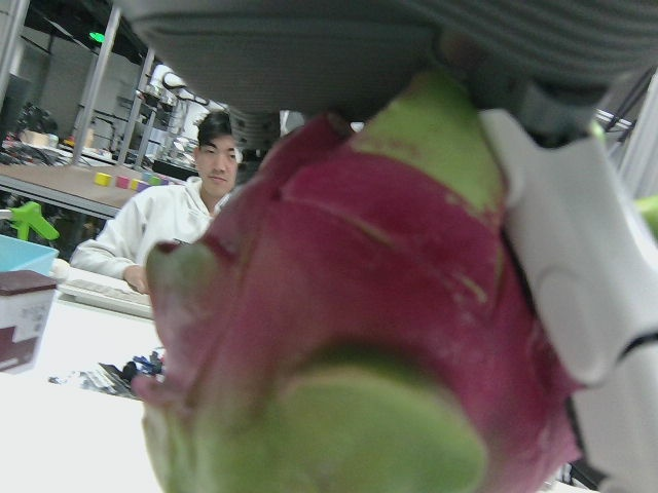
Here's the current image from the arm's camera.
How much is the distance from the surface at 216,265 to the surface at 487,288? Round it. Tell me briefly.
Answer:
The segment joining the surface at 216,265 and the surface at 487,288 has a length of 5cm.
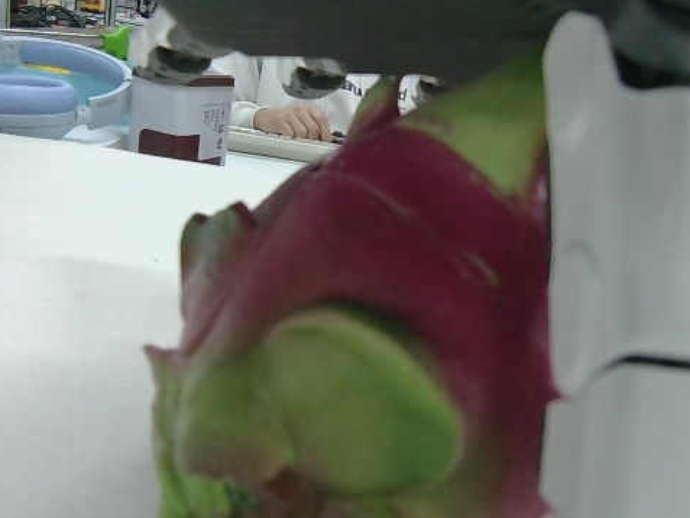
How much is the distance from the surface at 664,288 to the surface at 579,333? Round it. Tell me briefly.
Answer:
The segment joining the surface at 664,288 and the surface at 579,333 has a length of 1cm.
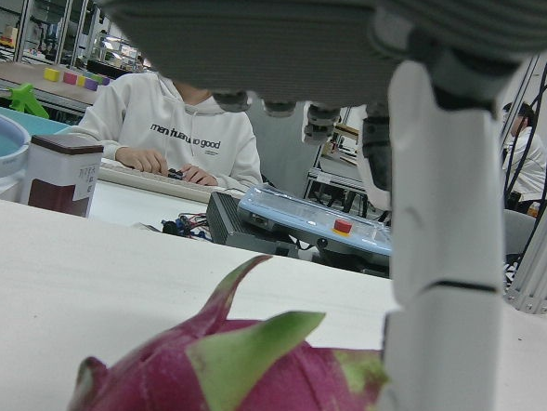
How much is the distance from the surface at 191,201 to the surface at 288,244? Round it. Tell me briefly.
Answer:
The segment joining the surface at 191,201 and the surface at 288,244 has a length of 39cm.
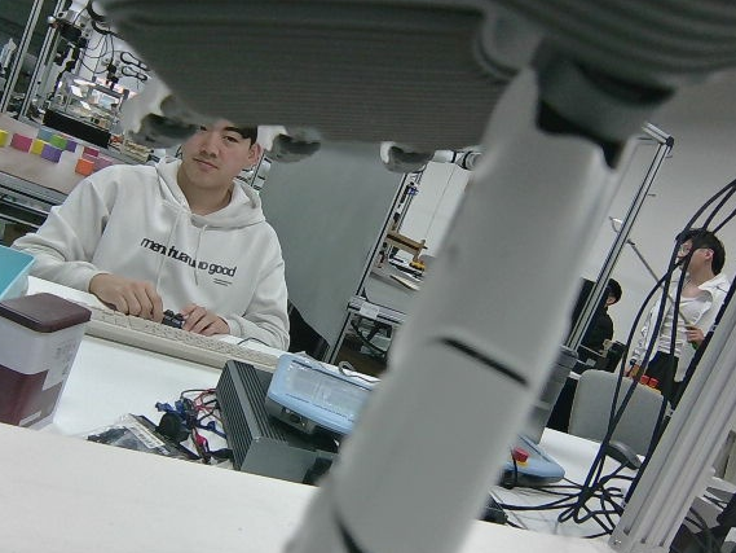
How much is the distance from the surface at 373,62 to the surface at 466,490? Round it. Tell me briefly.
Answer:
The segment joining the surface at 373,62 and the surface at 466,490 has a length of 6cm.
